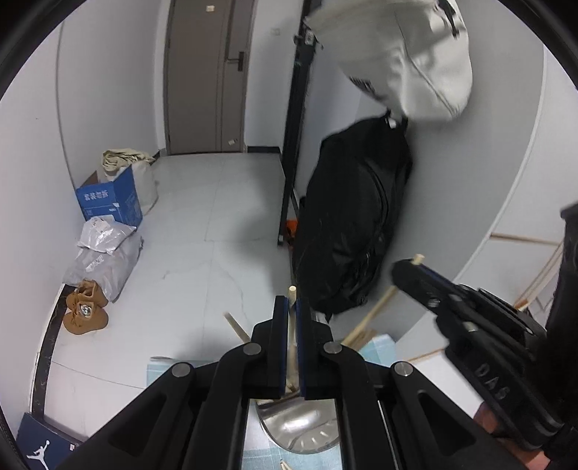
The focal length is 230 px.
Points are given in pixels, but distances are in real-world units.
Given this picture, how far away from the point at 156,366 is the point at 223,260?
78.5cm

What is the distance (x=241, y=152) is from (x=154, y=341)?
2019 mm

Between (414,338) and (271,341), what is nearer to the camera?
(271,341)

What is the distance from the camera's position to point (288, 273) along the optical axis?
1035 millimetres

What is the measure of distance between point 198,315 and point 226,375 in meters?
0.864

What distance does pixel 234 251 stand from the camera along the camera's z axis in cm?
111.6

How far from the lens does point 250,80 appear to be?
1.787m

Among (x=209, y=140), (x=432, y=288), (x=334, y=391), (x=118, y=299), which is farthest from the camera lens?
(x=209, y=140)

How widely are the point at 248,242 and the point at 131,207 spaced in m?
0.710

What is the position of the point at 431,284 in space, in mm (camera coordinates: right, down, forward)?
(81, 27, 109)

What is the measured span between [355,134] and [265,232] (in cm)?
92.1

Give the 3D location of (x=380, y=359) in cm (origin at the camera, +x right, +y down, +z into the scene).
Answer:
(16.7, 22.2, 34.1)

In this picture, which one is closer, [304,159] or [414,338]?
[414,338]

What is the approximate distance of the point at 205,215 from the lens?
132.0 centimetres

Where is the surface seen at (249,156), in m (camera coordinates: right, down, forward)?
(-0.398, -0.790, 2.160)

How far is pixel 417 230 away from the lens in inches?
14.77

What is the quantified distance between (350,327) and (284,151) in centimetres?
185.3

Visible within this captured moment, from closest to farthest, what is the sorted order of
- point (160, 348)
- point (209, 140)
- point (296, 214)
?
point (160, 348), point (296, 214), point (209, 140)

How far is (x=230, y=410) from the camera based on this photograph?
45mm

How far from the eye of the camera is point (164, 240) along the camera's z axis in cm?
110.9

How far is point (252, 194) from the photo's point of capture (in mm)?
1575

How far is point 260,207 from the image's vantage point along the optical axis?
56.95 inches
